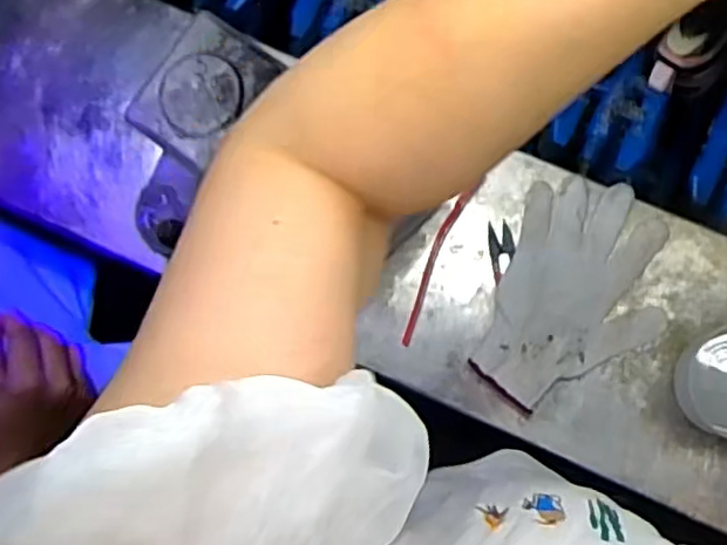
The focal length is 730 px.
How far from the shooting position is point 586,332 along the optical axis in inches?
24.08

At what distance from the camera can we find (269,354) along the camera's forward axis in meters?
0.242

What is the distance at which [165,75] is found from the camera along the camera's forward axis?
62.5 cm

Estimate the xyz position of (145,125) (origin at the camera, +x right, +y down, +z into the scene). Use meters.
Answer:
(-0.168, -0.115, 0.640)

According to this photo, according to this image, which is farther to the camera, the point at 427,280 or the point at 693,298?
the point at 427,280

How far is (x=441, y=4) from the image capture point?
0.888ft

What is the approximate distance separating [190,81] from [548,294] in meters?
0.339

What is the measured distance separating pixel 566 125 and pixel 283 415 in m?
0.564

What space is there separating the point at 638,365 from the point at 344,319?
41.0cm

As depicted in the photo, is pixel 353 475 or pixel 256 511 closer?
pixel 256 511

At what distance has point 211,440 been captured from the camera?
17.8 cm

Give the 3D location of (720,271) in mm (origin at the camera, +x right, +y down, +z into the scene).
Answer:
(312, -2, 598)

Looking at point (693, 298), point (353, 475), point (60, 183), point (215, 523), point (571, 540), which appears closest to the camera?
point (215, 523)

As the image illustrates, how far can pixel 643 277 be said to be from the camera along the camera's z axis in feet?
2.012

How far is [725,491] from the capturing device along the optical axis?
567mm

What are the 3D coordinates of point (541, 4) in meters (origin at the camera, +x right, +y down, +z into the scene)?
(0.062, -0.093, 0.253)

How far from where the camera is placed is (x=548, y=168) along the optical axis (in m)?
0.649

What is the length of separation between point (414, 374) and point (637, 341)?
7.85 inches

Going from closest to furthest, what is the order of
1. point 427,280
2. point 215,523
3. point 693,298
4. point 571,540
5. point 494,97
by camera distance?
point 215,523 < point 494,97 < point 571,540 < point 693,298 < point 427,280

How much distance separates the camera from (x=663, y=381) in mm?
594

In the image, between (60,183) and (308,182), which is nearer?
(308,182)

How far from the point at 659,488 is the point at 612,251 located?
211mm

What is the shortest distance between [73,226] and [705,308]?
0.590 metres
